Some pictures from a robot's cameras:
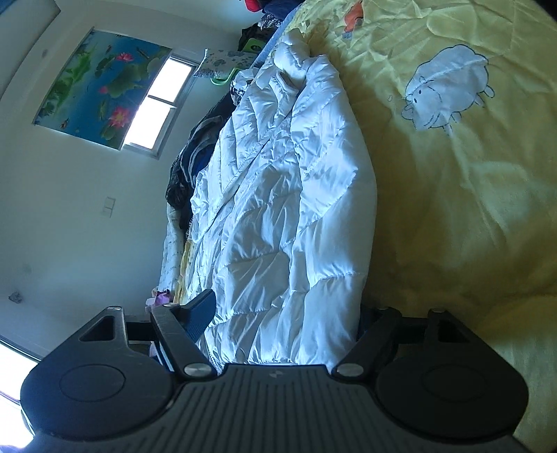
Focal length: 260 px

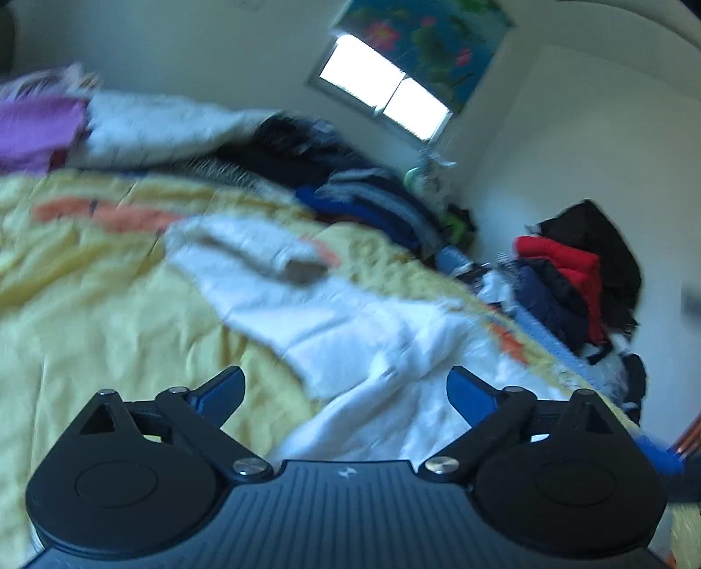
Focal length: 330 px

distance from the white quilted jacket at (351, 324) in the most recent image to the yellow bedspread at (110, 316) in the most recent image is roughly 16.5 centimetres
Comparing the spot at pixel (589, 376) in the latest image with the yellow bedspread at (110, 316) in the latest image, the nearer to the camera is the yellow bedspread at (110, 316) in the latest image.
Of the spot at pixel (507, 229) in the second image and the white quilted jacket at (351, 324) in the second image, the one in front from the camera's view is the white quilted jacket at (351, 324) in the second image.
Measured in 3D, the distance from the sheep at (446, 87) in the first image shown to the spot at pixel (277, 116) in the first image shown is 24.3 centimetres.
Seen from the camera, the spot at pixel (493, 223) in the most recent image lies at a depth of 240.3 centimetres.
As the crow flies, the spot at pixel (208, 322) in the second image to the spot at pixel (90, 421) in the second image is 14.3 centimetres.
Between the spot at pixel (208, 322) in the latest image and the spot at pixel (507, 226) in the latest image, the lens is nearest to the spot at pixel (208, 322) in the latest image.
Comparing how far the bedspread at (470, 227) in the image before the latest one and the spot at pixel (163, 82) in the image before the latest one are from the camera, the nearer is the bedspread at (470, 227) in the image before the latest one.
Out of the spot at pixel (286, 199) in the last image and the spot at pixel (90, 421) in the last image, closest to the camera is the spot at pixel (90, 421) in the last image.
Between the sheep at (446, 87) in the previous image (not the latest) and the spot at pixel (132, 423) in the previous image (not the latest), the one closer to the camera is the spot at pixel (132, 423) in the previous image (not the latest).
